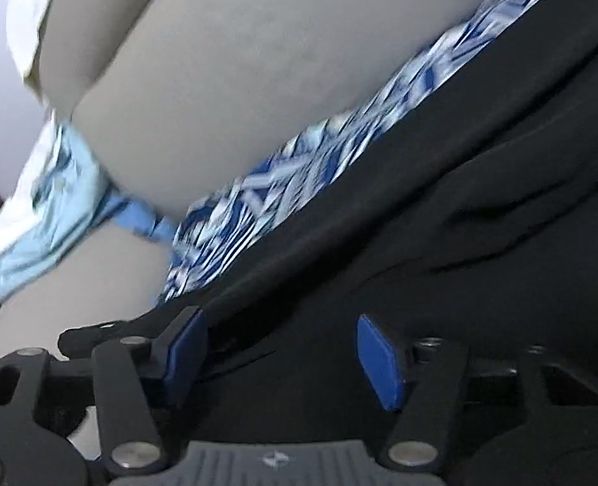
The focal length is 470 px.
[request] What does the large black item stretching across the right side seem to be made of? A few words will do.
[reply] Soft, dark fabric
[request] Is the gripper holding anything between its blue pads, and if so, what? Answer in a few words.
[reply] Nothing held; the jaws are open
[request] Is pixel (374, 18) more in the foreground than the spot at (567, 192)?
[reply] No.
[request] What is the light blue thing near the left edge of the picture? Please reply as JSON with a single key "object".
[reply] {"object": "crumpled light blue cloth"}
